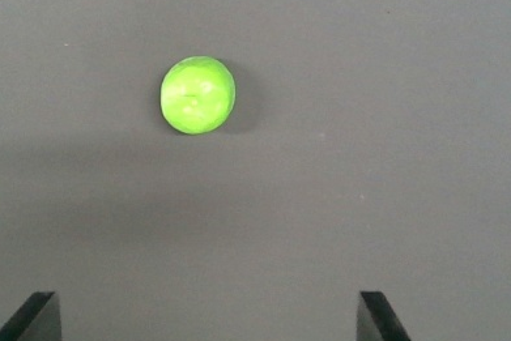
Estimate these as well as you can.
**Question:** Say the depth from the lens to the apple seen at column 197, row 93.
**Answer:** Approx. 47.7cm

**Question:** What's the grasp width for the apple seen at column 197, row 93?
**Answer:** Approx. 7.4cm

